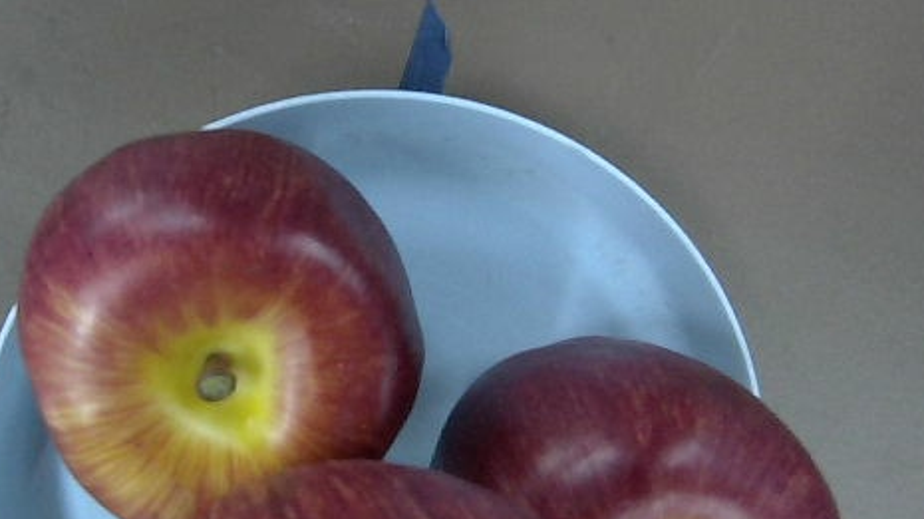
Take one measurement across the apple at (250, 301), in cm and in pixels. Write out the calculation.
Physical size ≈ 6.9 cm
Edge pixels: (38, 401), (389, 236)
Size in pixels = √((389 - 38)² + (401 - 236)²) = 388 px
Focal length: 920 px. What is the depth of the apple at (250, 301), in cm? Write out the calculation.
Depth = focal length × physical size / size in pixels = 920 × 6.9 / 388 = 16.4 cm
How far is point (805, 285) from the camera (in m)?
0.227
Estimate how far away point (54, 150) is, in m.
0.218
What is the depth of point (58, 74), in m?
0.215
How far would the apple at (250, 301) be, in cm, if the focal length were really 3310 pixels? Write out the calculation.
Depth = focal length × physical size / size in pixels = 3310 × 6.9 / 388 = 58.9 cm
